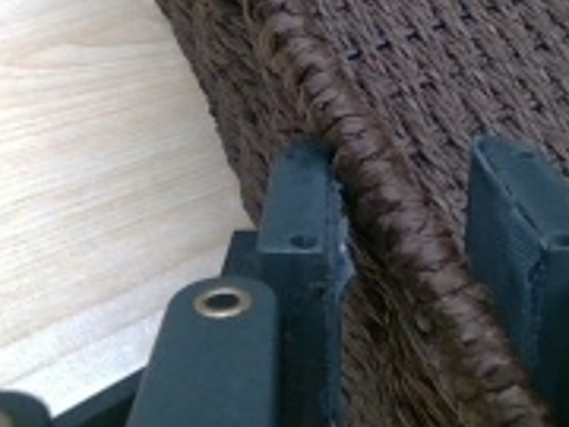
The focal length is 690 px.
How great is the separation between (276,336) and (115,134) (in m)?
0.183

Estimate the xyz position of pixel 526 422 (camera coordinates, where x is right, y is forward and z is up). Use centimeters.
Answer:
(2.5, 7.1, -2.2)

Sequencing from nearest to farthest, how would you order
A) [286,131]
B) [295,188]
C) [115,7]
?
[295,188]
[286,131]
[115,7]

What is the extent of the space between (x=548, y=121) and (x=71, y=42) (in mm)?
175

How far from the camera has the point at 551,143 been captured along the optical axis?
8.55 inches

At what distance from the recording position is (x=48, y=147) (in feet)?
0.769

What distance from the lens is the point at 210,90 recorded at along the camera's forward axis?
0.217 meters

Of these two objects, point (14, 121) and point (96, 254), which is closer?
point (96, 254)

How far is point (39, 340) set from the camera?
0.201 meters

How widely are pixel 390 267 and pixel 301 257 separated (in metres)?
0.018

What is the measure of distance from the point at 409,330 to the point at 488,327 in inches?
0.53

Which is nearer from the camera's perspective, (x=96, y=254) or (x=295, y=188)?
(x=295, y=188)

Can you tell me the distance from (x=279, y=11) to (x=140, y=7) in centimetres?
17.0

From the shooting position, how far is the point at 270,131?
0.496 ft

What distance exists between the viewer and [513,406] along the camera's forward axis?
2.86 inches

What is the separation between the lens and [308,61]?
10.4cm

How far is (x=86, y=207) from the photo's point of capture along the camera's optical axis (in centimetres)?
22.3

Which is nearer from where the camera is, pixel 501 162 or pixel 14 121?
pixel 501 162

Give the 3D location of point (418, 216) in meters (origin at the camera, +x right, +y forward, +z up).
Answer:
(0.018, 0.088, 0.000)

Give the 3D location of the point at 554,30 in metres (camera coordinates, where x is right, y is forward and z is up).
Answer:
(0.100, 0.242, 0.068)

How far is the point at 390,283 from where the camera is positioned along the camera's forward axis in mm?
92

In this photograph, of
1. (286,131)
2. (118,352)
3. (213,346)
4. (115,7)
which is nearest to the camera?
(213,346)

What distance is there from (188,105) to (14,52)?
71 mm
